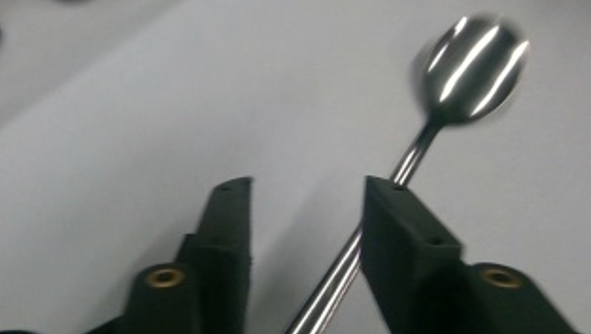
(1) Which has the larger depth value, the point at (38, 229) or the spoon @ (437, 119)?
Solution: the spoon @ (437, 119)
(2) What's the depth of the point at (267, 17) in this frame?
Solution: 18.4 cm
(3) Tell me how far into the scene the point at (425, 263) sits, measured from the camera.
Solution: 7.3 cm
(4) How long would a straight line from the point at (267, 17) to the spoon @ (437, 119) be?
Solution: 8.5 cm
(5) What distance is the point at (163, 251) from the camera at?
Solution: 12.5 cm
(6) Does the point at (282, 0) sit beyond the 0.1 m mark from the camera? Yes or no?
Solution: yes
